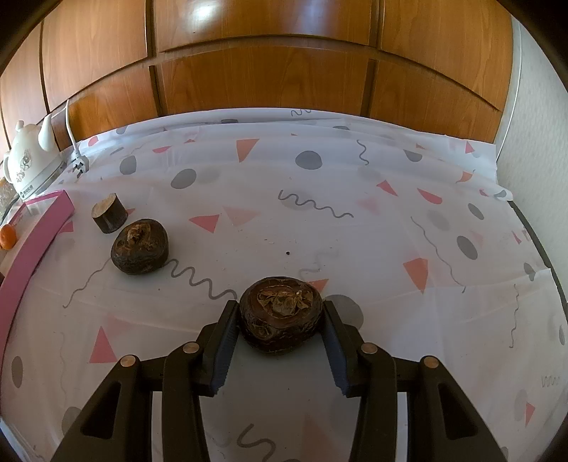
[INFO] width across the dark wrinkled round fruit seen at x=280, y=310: 4.0 cm
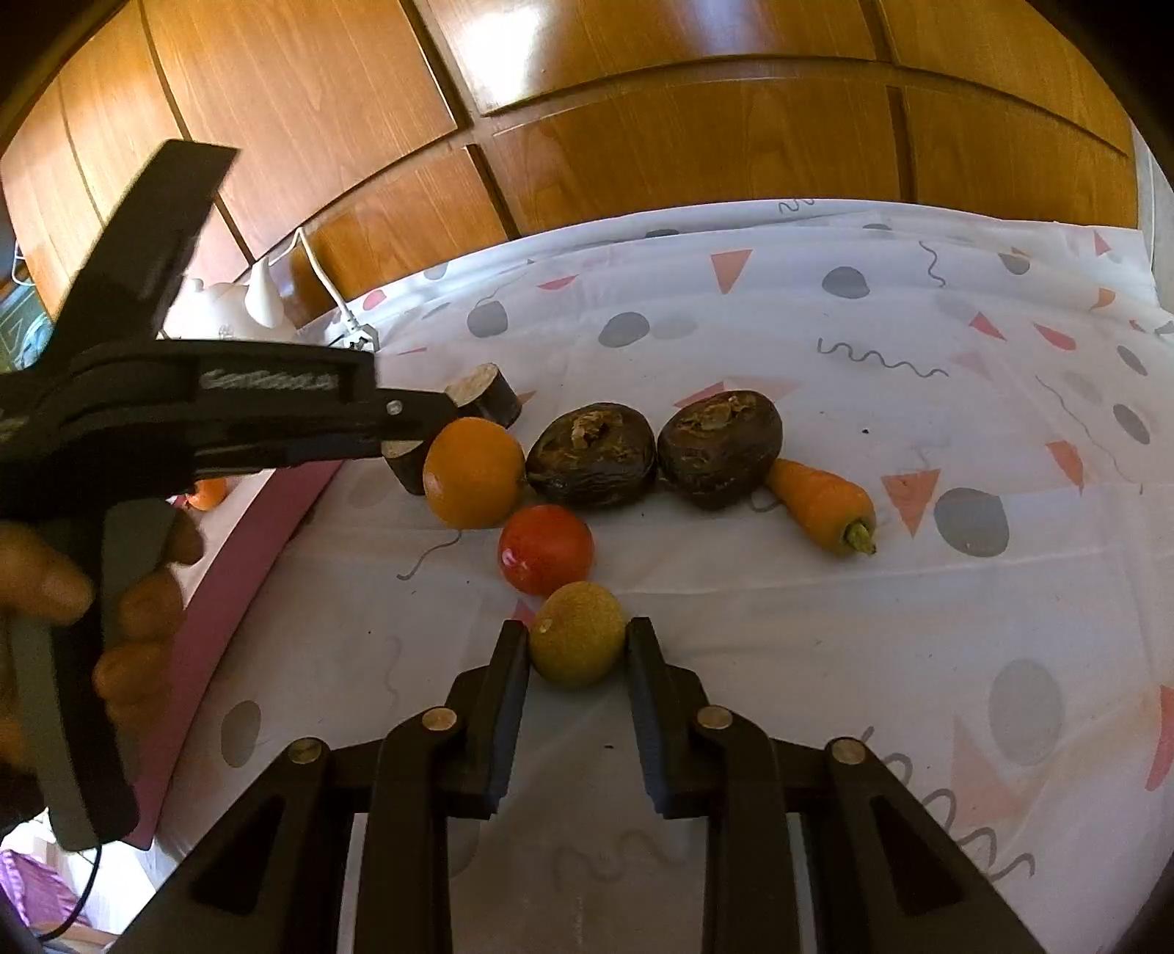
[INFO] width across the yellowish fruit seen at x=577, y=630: 2.3 cm
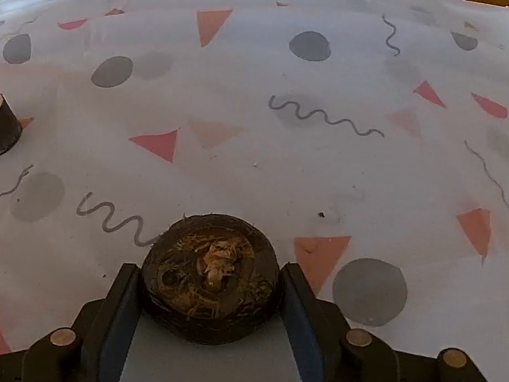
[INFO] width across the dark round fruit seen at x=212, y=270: 4.3 cm
